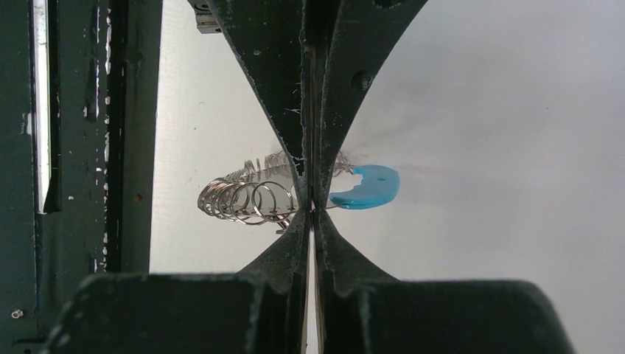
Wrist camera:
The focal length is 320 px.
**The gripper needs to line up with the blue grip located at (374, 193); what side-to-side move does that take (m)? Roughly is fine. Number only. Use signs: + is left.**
-0.04

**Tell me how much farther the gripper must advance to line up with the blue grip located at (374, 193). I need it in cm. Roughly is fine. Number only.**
3

